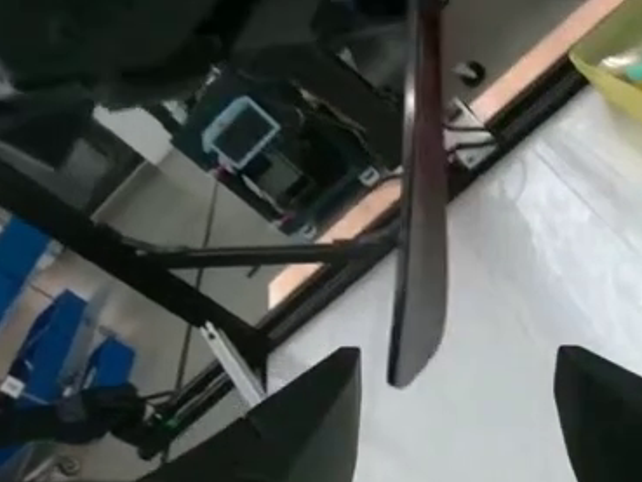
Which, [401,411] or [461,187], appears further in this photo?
[461,187]

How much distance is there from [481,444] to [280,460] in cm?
44.5

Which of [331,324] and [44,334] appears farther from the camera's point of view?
[44,334]

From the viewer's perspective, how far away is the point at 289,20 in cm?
12.2

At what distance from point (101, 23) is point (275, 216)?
10.547ft

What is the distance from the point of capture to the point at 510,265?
1.874 feet

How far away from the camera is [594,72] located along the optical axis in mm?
559

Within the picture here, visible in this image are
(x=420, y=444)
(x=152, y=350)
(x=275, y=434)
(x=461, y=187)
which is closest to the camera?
(x=275, y=434)

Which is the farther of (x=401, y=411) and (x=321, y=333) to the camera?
(x=321, y=333)

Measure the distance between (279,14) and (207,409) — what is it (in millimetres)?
850

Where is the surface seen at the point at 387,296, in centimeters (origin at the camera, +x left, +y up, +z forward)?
(-8.5, -7.1, 70.4)

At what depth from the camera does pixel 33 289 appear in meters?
4.727

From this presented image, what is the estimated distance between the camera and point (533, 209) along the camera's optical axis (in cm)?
59.6

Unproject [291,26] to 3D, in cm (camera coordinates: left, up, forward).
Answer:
(0.6, 4.6, 12.6)

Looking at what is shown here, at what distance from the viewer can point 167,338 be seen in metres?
4.051

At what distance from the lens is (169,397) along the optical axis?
0.954 m

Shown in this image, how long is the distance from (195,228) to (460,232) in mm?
4022

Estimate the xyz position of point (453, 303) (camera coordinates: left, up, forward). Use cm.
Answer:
(-14.5, -6.9, 60.1)

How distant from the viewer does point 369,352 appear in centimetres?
66.0

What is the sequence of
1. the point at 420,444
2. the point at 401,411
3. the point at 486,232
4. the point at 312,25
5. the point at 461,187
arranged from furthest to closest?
the point at 461,187
the point at 486,232
the point at 401,411
the point at 420,444
the point at 312,25

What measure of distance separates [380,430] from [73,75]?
523mm

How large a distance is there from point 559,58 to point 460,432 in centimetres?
51.5

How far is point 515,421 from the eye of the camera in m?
0.446
